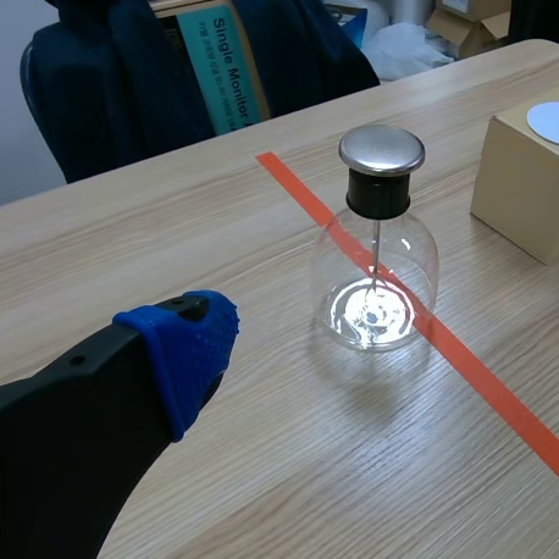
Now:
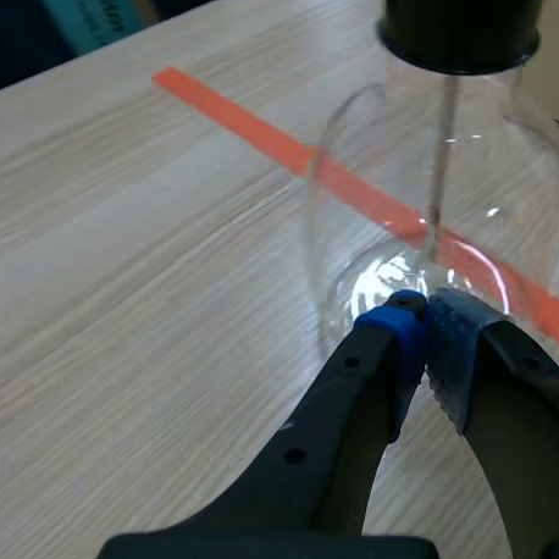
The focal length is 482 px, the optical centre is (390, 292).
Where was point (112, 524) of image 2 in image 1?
hidden
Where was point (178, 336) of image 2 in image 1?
[242, 306]
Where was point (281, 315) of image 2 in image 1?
[296, 306]
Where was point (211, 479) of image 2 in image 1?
[244, 373]
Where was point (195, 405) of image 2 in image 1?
[244, 340]
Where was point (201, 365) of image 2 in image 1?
[251, 323]
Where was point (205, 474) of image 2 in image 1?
[242, 371]
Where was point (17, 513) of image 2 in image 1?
hidden
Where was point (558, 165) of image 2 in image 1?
[479, 253]
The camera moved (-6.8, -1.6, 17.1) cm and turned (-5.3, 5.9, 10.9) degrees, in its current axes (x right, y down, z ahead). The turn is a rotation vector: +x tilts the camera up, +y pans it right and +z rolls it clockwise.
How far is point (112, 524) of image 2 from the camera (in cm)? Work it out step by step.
Same point in image 1: hidden, so can't triangulate
Depth by eye ≈ 15.8 cm
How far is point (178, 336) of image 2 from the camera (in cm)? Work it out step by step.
Same point in image 1: (242, 306)
Lens distortion: small
With the camera's turn undone = (242, 306) rotated by (5.3, -5.9, -10.9) degrees = (187, 295)
Parallax in y = 295 - 336 = -41 px
Pixels from centre = 295 - 292 = 3 px
Depth = (focal length * move down - pixels from centre * move ahead) / parallax = (482 * (-1.6) - 3 * 17.1) / (-41) = (-771.2 - 51.3) / (-41) = -822.5 / (-41) = 20.1 cm
